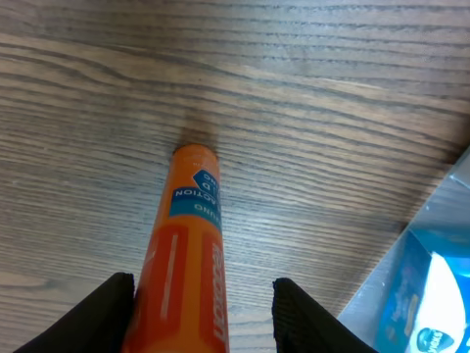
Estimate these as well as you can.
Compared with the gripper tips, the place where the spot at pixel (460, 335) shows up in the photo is lower.
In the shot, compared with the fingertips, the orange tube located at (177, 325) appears lower.
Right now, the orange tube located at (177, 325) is 0.9 inches from the gripper tips.
